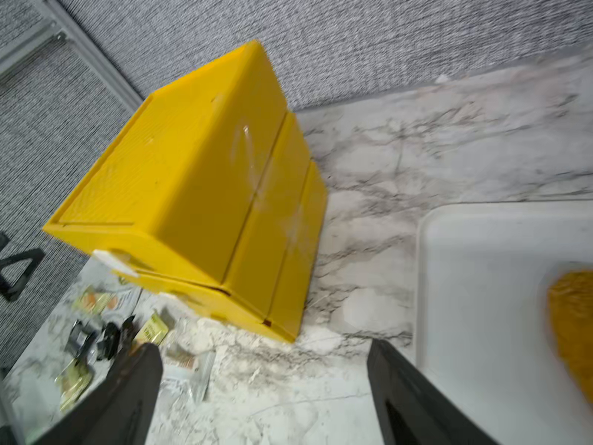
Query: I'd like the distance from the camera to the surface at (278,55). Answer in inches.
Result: 21.0 in.
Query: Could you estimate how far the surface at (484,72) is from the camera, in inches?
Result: 16.3 in.
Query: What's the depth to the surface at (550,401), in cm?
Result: 21.2 cm.
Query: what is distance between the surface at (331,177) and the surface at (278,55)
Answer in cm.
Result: 30.9 cm.
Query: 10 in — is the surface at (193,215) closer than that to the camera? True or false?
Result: True.
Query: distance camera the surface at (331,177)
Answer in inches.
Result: 16.6 in.
